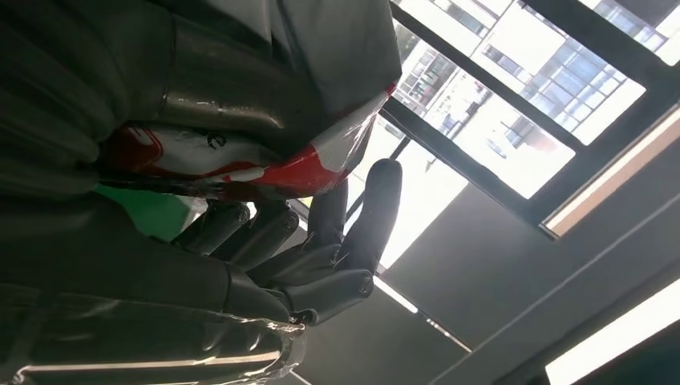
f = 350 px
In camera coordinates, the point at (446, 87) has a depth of 230 cm.
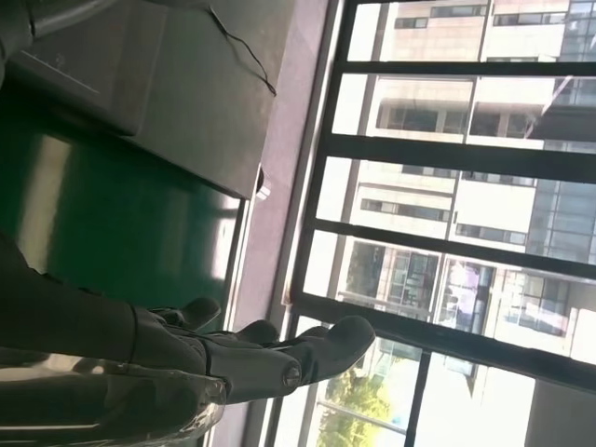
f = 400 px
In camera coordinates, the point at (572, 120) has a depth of 226 cm.
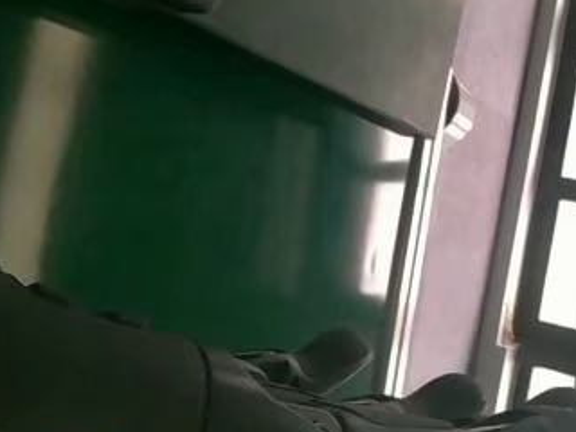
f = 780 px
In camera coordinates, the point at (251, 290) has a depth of 55 cm.
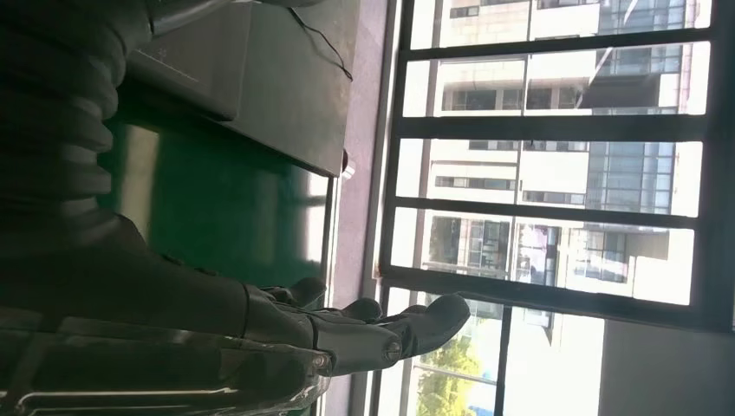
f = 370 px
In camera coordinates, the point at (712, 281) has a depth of 184 cm.
